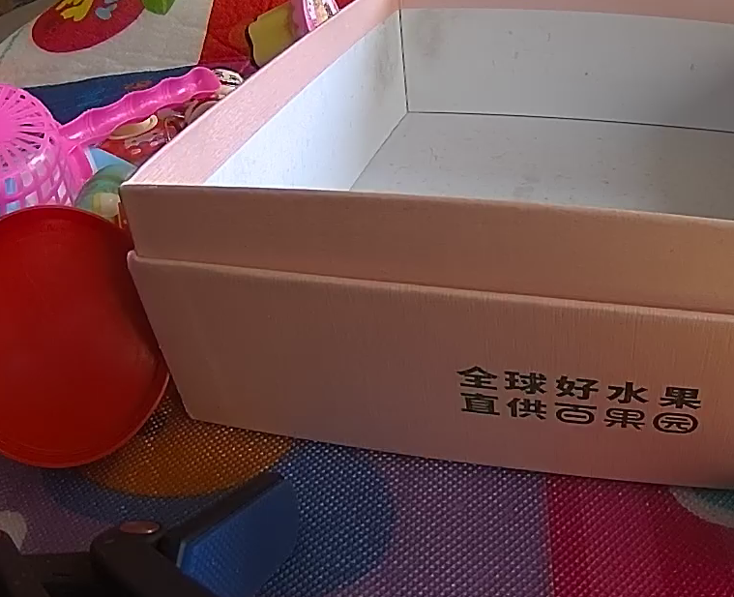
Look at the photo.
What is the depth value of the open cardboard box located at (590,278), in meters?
That's 0.127 meters.
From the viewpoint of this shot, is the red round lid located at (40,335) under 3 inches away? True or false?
False
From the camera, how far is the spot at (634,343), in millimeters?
129 millimeters from the camera.
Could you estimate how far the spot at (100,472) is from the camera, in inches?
Roughly 7.0 inches from the viewpoint.
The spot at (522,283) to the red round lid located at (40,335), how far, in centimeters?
Best guess: 11.9 centimeters.
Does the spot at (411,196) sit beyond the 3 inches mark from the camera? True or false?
True
